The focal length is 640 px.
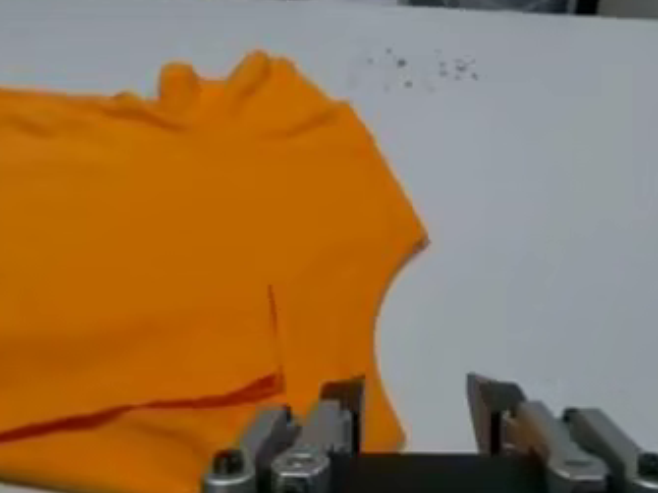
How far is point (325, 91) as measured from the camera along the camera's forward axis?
0.549m

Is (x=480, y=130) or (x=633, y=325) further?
(x=480, y=130)

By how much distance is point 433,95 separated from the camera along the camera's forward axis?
541 millimetres

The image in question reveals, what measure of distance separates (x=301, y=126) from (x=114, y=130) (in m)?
0.141

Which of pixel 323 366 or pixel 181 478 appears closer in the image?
pixel 181 478

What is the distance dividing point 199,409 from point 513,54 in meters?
0.463

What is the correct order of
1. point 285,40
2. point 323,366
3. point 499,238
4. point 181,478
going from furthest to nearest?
point 285,40
point 499,238
point 323,366
point 181,478

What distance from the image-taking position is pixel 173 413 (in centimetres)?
30.0

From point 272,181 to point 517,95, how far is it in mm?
238

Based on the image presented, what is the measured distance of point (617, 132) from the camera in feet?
1.600

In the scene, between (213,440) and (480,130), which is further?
(480,130)

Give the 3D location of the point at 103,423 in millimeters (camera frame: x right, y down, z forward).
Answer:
(-100, 79, 297)

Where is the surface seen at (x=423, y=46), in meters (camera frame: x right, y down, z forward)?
(0.093, -0.196, 0.622)

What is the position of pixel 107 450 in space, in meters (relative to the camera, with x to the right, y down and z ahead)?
(-0.094, 0.087, 0.285)

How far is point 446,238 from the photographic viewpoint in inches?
15.50

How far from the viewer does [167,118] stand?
1.661 feet

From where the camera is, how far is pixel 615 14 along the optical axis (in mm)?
1945

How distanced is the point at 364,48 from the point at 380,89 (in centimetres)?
8.8

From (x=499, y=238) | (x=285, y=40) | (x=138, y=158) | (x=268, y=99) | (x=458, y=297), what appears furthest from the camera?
(x=285, y=40)

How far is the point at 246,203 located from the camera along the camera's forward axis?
1.390ft

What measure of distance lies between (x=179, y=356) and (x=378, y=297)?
0.108 meters

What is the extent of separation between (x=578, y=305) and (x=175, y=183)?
0.269 metres

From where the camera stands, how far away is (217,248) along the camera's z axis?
0.388 m
